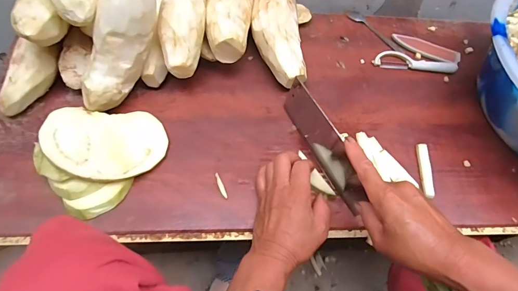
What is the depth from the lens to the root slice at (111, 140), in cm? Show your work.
Edges: (38, 141), (167, 148)
Physical span parallel to the image plane: about 16.1 cm
Span in the image = sqrt((167 - 38)^2 + (148 - 141)^2) = 129 px
Focal length: about 340 px
Depth = focal length * physical span / span in the image = 340 * 16.1 / 129 = 42.4 cm
